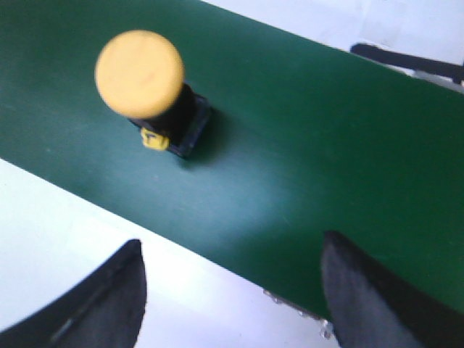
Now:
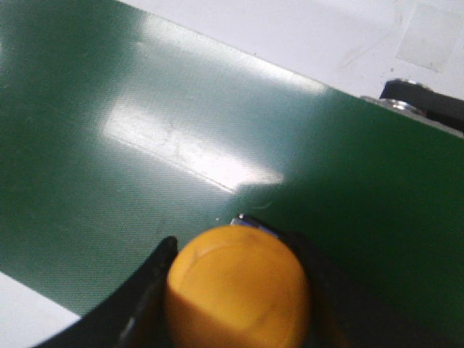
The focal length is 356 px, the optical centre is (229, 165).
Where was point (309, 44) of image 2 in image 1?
[292, 27]
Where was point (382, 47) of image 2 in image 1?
[348, 29]
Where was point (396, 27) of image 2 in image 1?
[358, 14]
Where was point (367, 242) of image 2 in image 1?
[339, 147]
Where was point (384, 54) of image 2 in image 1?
[349, 33]
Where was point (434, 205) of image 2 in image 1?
[385, 119]
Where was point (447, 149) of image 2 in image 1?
[393, 80]
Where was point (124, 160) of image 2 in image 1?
hidden
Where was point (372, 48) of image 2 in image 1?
[340, 29]
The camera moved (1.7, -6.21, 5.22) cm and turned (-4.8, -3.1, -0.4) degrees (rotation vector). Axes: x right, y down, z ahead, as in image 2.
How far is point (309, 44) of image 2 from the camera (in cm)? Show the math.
In image 1: (292, 27)
Lens distortion: small
With the camera's turn undone = (292, 27) rotated by (4.8, 3.1, 0.4) degrees = (316, -10)
Shift in y = -10 − 44 = -54 px
Pixels from centre = -10 − 165 = -175 px
Depth = (focal length × move down − pixels from centre × move ahead) ÷ shift = (356 × (-6.21) − (-175) × 5.22) ÷ (-54) = (-2210.76 − (-913.5)) ÷ (-54) = -1297.26 ÷ (-54) = 24.0 cm
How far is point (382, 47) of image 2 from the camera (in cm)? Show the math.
In image 1: (348, 29)
Lens distortion: small
With the camera's turn undone = (348, 29) rotated by (4.8, 3.1, 0.4) degrees = (376, -9)
Shift in y = -9 − 47 = -56 px
Pixels from centre = -9 − 165 = -174 px
Depth = (focal length × move down − pixels from centre × move ahead) ÷ shift = (356 × (-6.21) − (-174) × 5.22) ÷ (-56) = (-2210.76 − (-908.28)) ÷ (-56) = -1302.48 ÷ (-56) = 23.3 cm
